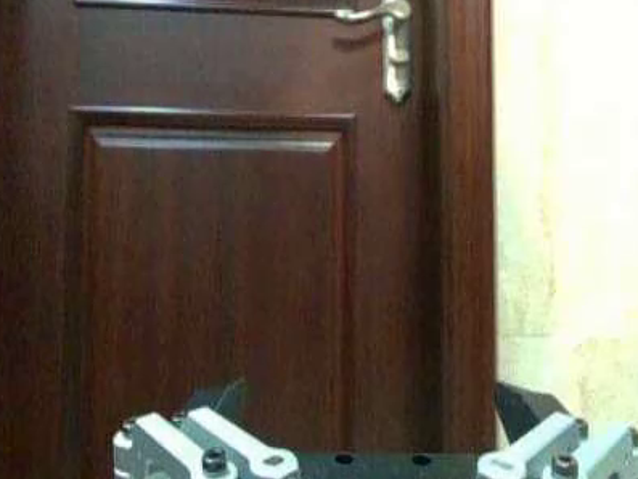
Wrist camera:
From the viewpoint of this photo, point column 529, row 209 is 74.2 centimeters away.
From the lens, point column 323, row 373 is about 83.6 centimeters away.
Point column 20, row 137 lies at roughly 82.4 centimeters from the camera.
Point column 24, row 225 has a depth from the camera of 82.1 centimeters.
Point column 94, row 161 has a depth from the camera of 83.3 centimeters.
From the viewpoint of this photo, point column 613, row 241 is 73.9 centimeters away.
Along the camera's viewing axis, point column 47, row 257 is 82.2 centimeters out.
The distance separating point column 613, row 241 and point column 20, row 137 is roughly 90.4 centimeters.
